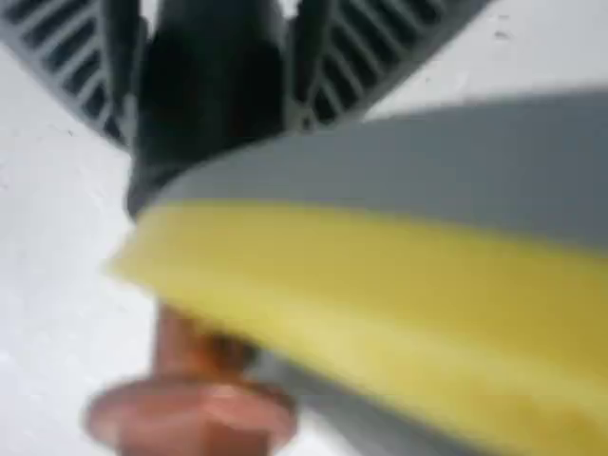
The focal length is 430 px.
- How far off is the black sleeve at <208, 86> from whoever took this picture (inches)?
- 3.1 inches
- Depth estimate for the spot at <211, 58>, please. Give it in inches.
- 3.2 inches
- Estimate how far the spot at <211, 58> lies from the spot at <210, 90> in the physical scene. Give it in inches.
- 0.3 inches
